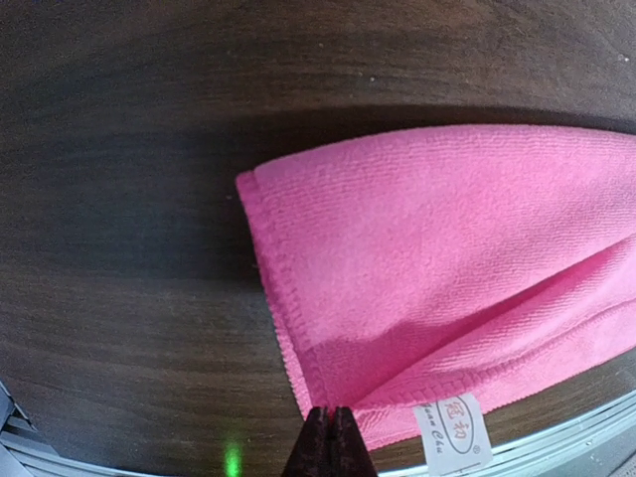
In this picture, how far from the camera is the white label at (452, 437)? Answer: 9.9cm
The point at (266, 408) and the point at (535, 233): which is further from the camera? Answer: the point at (266, 408)
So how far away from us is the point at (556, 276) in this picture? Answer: 12.6cm
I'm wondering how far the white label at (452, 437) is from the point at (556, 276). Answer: 8.4cm
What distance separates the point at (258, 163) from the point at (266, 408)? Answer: 12.1cm
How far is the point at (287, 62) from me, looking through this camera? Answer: 8.7cm
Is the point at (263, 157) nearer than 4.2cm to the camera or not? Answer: no
